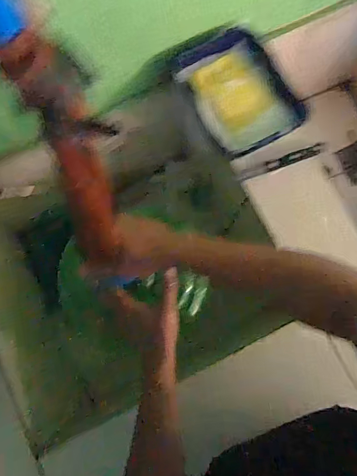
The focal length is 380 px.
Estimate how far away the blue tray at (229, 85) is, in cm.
60.9
